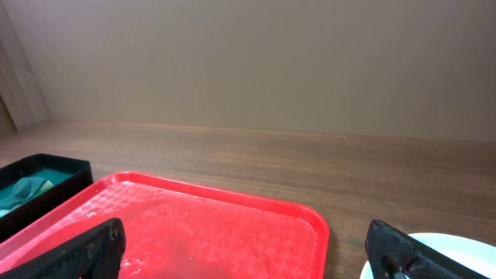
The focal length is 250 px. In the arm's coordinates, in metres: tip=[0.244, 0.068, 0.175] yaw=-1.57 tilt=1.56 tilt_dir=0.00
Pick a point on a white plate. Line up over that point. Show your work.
White plate: at (470, 252)
Where the gripper would land: below the picture
Gap right in the picture ≈ 0.221 m
Gap up in the picture ≈ 0.116 m
Picture right, in the arm's axes = (cos(yaw), sin(yaw)) = (cos(-1.57), sin(-1.57)) = (0.001, -1.000)
Picture up, in the arm's axes = (-sin(yaw), cos(yaw)) = (1.000, 0.001)
Move = gap right × picture right + gap up × picture up = 0.221 × (0.001, -1.000) + 0.116 × (1.000, 0.001) = (0.116, -0.221) m
New position = tip + move = (0.244, 0.068) + (0.116, -0.221) = (0.360, -0.153) m
Length of the move = √(0.116² + (-0.221)²) = 0.250 m
Lined up to begin with (within 0.02 m)? 0.250 ≥ 0.02, so no
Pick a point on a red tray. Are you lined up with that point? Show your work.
Red tray: at (207, 232)
Where the gripper would land: below the picture
Gap right in the picture ≈ -0.069 m
Gap up in the picture ≈ 0.185 m
Picture right, in the arm's axes = (cos(yaw), sin(yaw)) = (cos(-1.57), sin(-1.57)) = (0.001, -1.000)
Picture up, in the arm's axes = (-sin(yaw), cos(yaw)) = (1.000, 0.001)
Move = gap right × picture right + gap up × picture up = -0.069 × (0.001, -1.000) + 0.185 × (1.000, 0.001) = (0.185, 0.069) m
New position = tip + move = (0.244, 0.068) + (0.185, 0.069) = (0.429, 0.137) m
Length of the move = √(0.185² + 0.069²) = 0.197 m
Lined up (within 0.02 m)? 0.197 ≥ 0.02, so no
